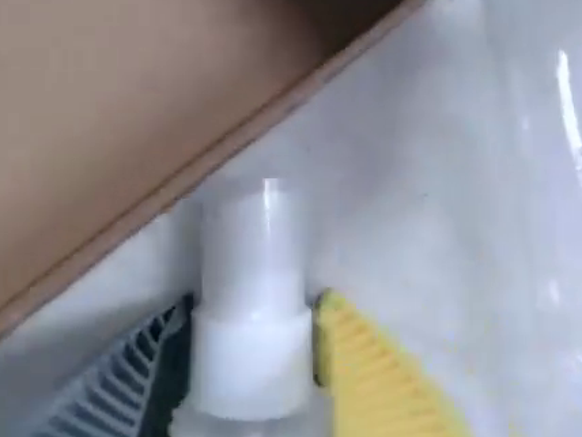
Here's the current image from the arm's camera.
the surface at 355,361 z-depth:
4.2 in.
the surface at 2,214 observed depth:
4.8 in.
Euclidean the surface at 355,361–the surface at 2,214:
3.0 in.
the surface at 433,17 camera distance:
5.0 in.
